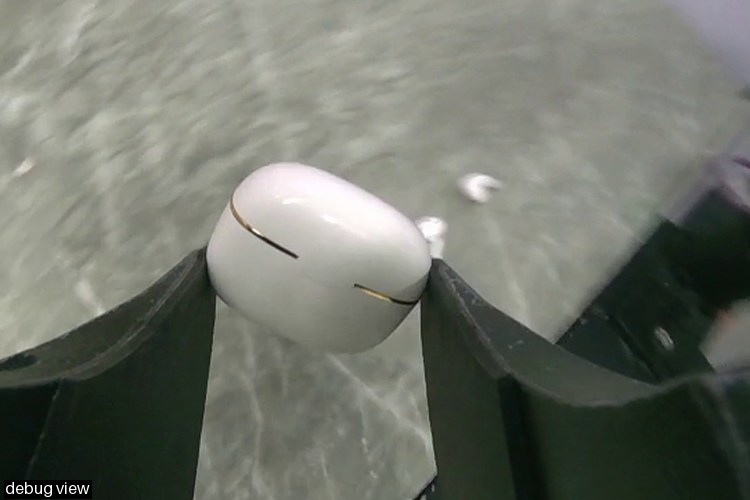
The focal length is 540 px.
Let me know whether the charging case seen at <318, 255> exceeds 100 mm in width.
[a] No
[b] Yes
[a]
